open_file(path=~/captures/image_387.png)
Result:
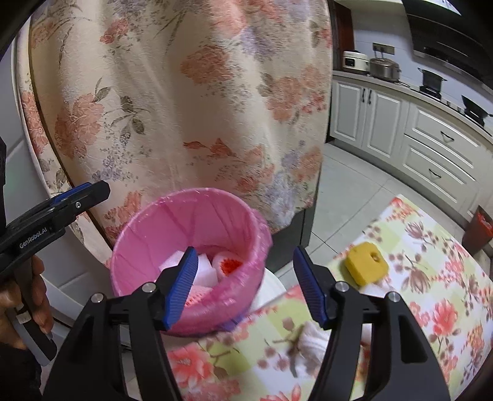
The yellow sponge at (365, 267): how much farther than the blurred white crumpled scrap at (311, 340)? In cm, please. Estimated 6.3 centimetres.
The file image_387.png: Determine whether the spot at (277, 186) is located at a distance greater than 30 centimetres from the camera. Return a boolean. True
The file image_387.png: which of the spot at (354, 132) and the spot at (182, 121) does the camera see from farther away The spot at (354, 132).
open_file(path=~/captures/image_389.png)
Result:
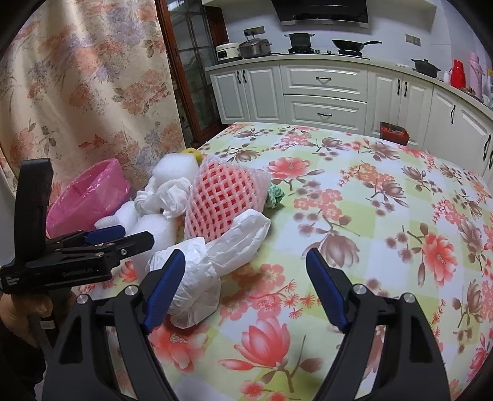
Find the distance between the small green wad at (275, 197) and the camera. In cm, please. It's roughly 25.0 centimetres from the lens.
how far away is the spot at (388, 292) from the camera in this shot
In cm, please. Approximately 14.2 centimetres.
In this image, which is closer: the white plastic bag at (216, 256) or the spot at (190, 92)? Closer: the white plastic bag at (216, 256)
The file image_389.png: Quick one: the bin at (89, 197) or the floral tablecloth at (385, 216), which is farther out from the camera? It's the bin.
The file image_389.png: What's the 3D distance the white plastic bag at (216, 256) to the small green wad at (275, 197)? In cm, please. I get 12.9 centimetres.
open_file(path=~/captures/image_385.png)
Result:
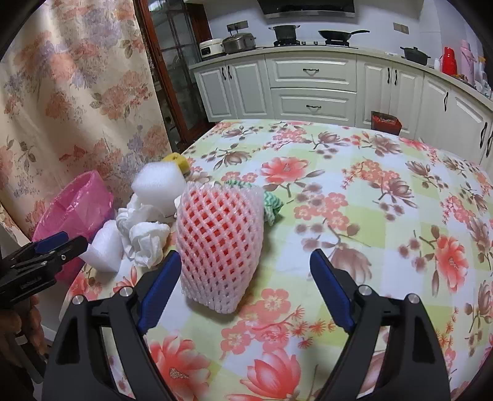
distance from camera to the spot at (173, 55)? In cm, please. 145.3 centimetres.
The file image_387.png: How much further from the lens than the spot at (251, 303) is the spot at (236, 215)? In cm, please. Just about 9.0 centimetres.
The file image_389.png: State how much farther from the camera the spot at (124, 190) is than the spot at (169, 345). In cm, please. Close to 21.8 centimetres.
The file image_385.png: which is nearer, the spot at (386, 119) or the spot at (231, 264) The spot at (231, 264), by the look of it.
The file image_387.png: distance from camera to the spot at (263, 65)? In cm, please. The camera is 29.4 centimetres from the spot at (263, 65).
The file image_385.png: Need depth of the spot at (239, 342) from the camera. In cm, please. About 13.8 centimetres.
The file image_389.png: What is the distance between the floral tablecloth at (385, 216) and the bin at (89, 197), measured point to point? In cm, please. Somewhere around 47.7 centimetres.
